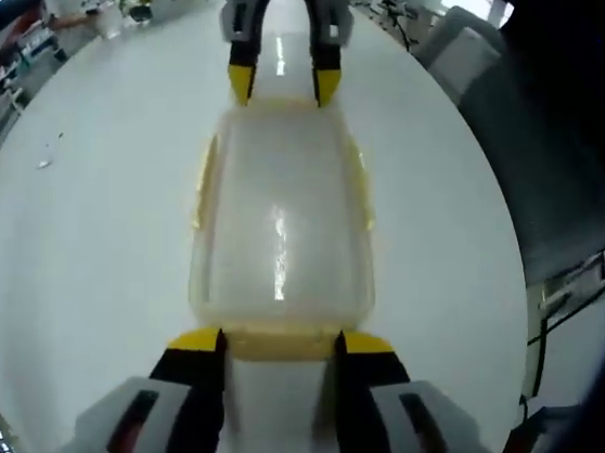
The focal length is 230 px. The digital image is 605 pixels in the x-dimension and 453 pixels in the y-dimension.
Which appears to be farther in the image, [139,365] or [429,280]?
[429,280]

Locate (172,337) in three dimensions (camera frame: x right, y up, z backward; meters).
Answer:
(-0.079, -0.070, -0.114)

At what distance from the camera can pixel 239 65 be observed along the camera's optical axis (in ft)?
0.475

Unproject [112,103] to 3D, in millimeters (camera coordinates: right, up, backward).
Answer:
(-258, 172, -199)

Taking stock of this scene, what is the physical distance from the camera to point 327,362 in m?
0.116

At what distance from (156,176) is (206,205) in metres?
0.059

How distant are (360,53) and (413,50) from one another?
159mm

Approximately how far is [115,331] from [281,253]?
134mm

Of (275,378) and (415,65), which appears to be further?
(415,65)

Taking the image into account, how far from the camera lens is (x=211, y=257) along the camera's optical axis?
0.448 feet

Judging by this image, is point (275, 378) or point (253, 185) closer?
point (275, 378)

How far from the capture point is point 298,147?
0.578 ft

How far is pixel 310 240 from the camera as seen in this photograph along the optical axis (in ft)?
0.482

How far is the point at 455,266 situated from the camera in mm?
149

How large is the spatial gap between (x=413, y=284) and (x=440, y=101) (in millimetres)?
264

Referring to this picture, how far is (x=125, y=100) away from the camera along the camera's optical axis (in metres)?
0.200

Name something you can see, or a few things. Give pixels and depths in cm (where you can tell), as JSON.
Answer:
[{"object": "yellow end latch", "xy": [280, 341], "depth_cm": 11.2}, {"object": "clear plastic food container", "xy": [280, 216]}, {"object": "round white table", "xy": [79, 227]}]

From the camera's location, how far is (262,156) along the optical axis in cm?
17.0
